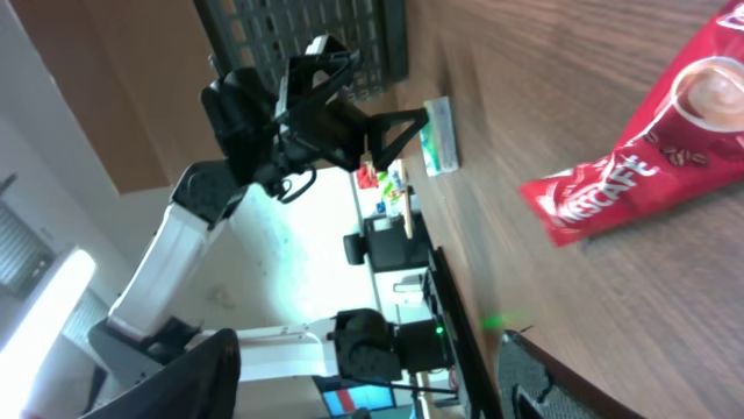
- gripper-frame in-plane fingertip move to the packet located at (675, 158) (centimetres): 8.2 right / 4.2 up
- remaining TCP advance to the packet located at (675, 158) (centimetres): 2.5
